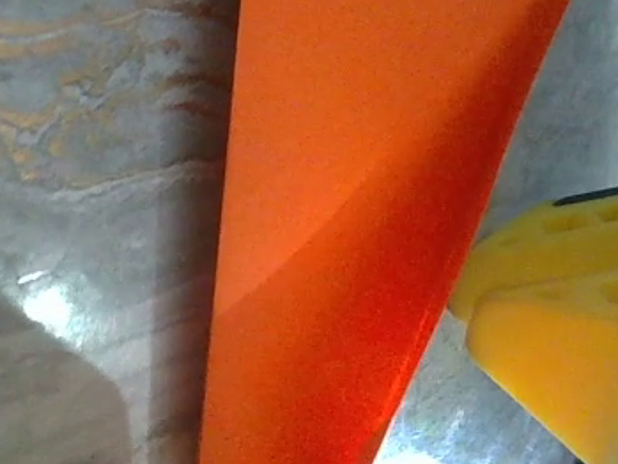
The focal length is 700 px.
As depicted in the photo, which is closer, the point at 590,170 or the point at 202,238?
the point at 202,238

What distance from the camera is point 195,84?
0.08 metres

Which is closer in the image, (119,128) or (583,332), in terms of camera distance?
(119,128)

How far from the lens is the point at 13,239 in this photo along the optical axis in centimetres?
6.8

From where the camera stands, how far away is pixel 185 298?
0.303 feet

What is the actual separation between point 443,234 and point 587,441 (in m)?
0.05

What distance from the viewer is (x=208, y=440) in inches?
3.97

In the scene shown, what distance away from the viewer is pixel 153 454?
0.310ft

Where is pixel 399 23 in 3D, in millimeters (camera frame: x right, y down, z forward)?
(13, -31, 109)

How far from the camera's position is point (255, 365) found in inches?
4.15

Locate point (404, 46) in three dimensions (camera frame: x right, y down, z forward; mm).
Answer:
(15, -29, 112)

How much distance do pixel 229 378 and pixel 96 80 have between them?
0.05 meters

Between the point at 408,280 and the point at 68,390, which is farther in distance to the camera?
the point at 408,280

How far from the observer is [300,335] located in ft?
0.37

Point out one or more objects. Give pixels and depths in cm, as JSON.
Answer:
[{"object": "orange folds", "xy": [367, 190], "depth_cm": 11.6}]

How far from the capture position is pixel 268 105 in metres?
0.09

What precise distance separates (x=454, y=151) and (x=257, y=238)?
0.05 metres

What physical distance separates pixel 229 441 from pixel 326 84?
0.181ft
